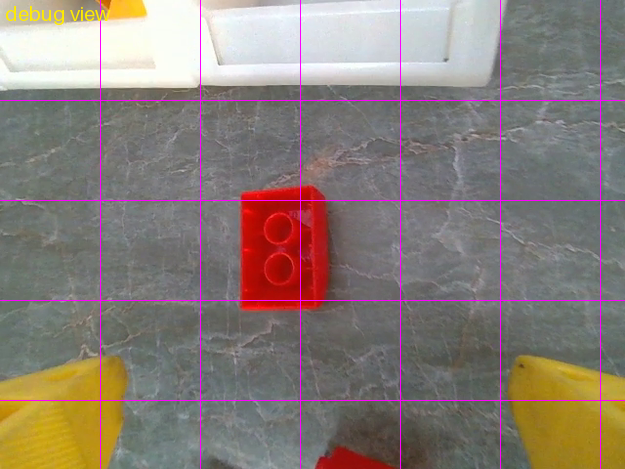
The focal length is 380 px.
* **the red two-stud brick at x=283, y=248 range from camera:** 16 centimetres
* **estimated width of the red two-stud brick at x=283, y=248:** 4 centimetres
